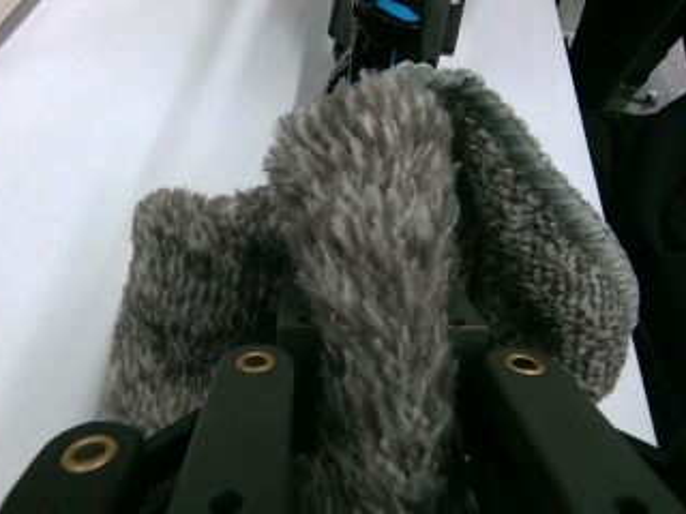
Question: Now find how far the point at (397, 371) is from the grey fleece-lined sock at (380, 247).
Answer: Looks like 0.020 metres.

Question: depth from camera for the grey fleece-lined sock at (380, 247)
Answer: It's 0.077 metres away.

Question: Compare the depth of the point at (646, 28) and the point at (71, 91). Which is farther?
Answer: the point at (646, 28)

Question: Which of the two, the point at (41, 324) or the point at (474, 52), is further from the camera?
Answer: The more distant is the point at (474, 52).

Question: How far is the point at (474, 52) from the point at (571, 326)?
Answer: The distance is about 0.198 metres.

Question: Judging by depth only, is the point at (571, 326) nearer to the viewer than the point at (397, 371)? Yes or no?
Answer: No.

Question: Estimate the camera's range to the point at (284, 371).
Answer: It's roughly 0.070 metres from the lens.

